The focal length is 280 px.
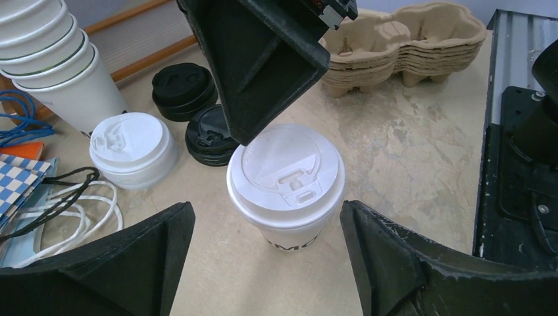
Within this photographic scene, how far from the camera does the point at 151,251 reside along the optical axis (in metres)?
0.10

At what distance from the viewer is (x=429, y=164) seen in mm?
335

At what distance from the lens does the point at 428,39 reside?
1.326ft

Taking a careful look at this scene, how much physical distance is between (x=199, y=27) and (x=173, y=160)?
25.3cm

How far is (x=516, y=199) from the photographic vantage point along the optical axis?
0.959 ft

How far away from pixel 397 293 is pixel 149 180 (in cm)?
31.4

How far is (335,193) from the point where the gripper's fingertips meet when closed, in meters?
0.06

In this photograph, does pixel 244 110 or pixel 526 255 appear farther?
pixel 526 255

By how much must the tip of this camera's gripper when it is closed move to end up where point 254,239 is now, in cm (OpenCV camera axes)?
(-2.2, 5.8, 15.0)

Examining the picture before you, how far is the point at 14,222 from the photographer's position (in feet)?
0.99

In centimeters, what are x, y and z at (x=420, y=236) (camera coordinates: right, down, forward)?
(4.7, 2.6, 9.8)

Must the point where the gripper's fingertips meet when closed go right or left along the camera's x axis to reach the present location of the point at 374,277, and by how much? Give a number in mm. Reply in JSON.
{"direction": "right", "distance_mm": 42}

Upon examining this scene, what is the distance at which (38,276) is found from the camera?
55 millimetres

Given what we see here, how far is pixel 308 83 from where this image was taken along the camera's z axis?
129mm

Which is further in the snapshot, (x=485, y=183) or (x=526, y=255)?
(x=485, y=183)

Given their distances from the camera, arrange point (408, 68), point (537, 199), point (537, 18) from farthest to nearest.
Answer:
point (537, 18) > point (408, 68) > point (537, 199)

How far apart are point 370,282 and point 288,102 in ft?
0.29

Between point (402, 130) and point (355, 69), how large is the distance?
0.333ft

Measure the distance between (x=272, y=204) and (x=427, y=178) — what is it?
223mm

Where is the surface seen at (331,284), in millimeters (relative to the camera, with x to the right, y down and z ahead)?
(46, 118, 269)

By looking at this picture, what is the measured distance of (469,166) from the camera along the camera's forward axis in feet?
1.08

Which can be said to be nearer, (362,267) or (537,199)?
(362,267)

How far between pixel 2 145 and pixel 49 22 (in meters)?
0.21

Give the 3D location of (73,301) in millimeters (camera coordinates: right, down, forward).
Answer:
(-48, 32, 63)

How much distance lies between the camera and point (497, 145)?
339 mm

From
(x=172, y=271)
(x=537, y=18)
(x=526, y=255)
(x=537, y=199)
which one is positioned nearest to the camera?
(x=172, y=271)

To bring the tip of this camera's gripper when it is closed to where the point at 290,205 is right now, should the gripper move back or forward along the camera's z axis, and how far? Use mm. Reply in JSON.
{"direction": "forward", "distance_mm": 35}
